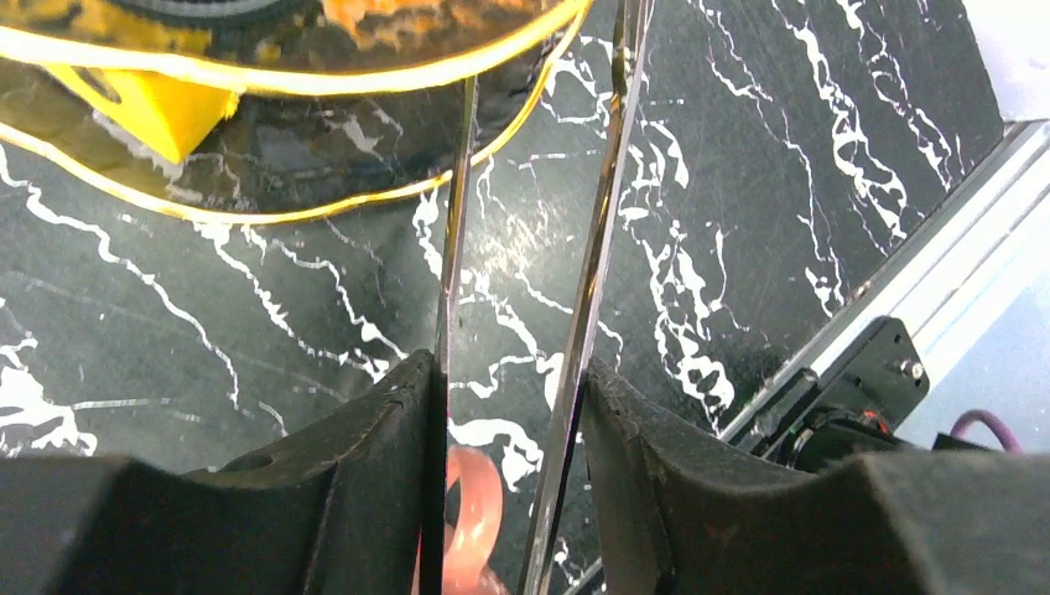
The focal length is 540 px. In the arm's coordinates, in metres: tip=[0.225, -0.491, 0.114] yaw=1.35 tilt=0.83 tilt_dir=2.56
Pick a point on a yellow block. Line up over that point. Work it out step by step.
Yellow block: pixel (136, 104)
Going straight down, the gripper lands at: (433, 319)
Error right in the image: about -0.097 m
Error up in the image: about 0.075 m
Image right, in the arm's axes = (cos(yaw), sin(yaw)) = (cos(1.35), sin(1.35)) = (0.219, 0.976)
Image up, in the arm's axes = (-sin(yaw), cos(yaw)) = (-0.976, 0.219)
Move = error right * image right + error up * image up = -0.097 * (0.219, 0.976) + 0.075 * (-0.976, 0.219) = (-0.094, -0.078) m
Goal = tip + move = (0.225, -0.491) + (-0.094, -0.078) = (0.131, -0.569) m
Length of the move = sqrt((-0.094)^2 + (-0.078)^2) = 0.122 m
Already lined up (within 0.02 m)? 0.122 >= 0.02, so no
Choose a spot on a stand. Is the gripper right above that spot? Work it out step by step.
Stand: pixel (186, 109)
Going straight down, the gripper lands at: (433, 319)
Error right in the image: about -0.086 m
Error up in the image: about 0.075 m
Image right, in the arm's axes = (cos(yaw), sin(yaw)) = (cos(1.35), sin(1.35)) = (0.219, 0.976)
Image up, in the arm's axes = (-sin(yaw), cos(yaw)) = (-0.976, 0.219)
Move = error right * image right + error up * image up = -0.086 * (0.219, 0.976) + 0.075 * (-0.976, 0.219) = (-0.092, -0.068) m
Goal = tip + move = (0.225, -0.491) + (-0.092, -0.068) = (0.133, -0.559) m
Length of the move = sqrt((-0.092)^2 + (-0.068)^2) = 0.114 m
Lined up (within 0.02 m)? 0.114 >= 0.02, so no
